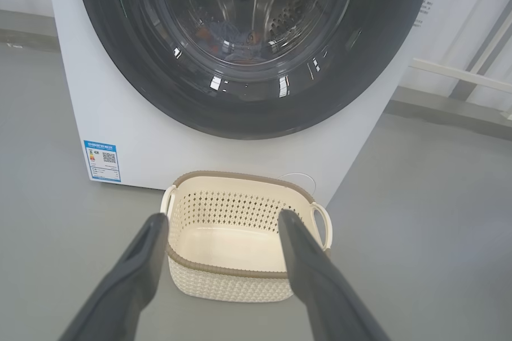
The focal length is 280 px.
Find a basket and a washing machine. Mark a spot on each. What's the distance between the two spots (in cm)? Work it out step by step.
Basket: at (222, 206), depth ≈ 58.8 cm
Washing machine: at (235, 68), depth ≈ 48.2 cm
Difference across the image ≈ 25.6 cm
Depth difference = 58.8 - 48.2 = 10.6 cm
Total distance = √(difference across the image² + depth difference²) = √(25.6² + 10.6²) = 27.7 cm
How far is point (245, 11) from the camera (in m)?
0.439
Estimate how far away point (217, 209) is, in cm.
59.0
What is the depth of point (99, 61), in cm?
44.8
